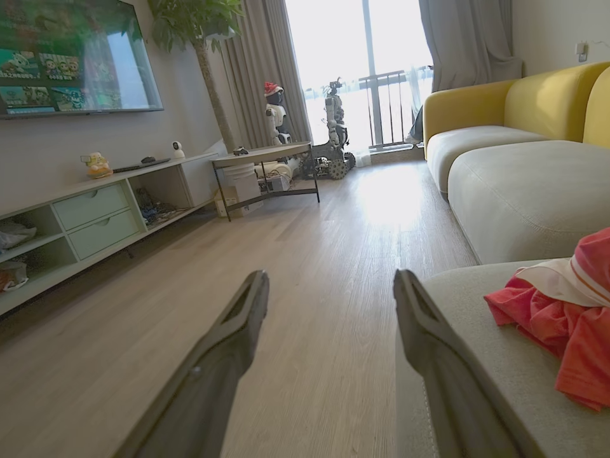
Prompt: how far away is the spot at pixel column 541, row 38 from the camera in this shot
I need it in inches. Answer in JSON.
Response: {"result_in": 85.1}

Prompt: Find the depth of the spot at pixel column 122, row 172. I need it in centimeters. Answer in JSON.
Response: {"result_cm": 195.6}

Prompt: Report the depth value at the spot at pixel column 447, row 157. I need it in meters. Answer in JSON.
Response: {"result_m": 1.626}

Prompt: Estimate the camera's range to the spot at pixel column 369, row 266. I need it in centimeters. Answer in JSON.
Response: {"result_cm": 129.6}

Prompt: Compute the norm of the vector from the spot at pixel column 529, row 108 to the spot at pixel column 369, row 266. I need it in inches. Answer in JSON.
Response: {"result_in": 57.3}

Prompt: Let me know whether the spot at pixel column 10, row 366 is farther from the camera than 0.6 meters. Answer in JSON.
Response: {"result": true}

